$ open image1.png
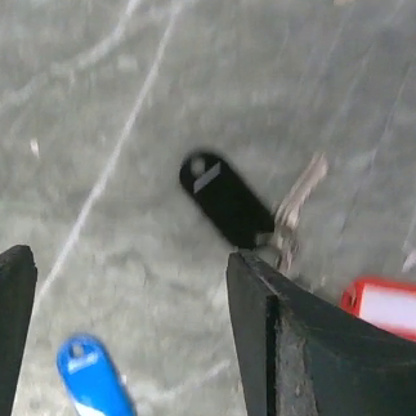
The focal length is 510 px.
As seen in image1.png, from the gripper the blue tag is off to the left.
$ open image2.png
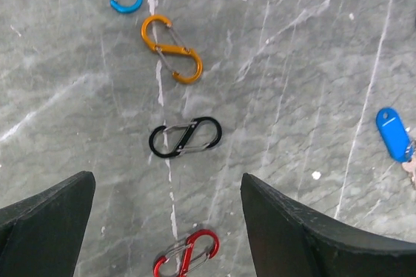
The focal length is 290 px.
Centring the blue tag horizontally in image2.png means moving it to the left.
